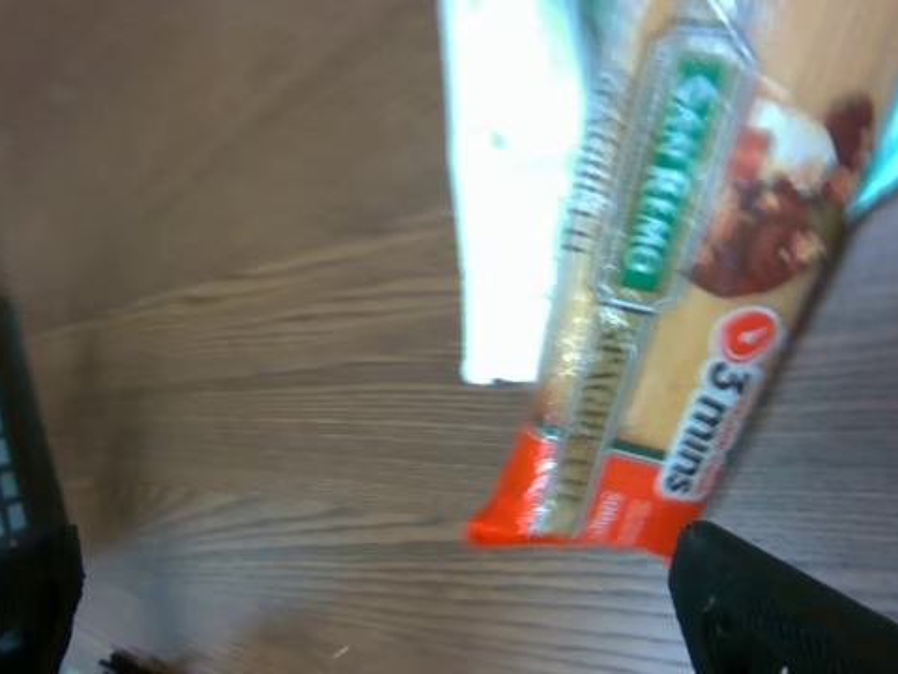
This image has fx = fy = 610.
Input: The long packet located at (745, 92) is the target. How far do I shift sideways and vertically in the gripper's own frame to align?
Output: The gripper should go 99 mm to the right and 63 mm up.
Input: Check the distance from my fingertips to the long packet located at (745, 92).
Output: My estimate: 156 mm.
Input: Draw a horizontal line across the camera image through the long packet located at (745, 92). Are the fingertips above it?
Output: No.
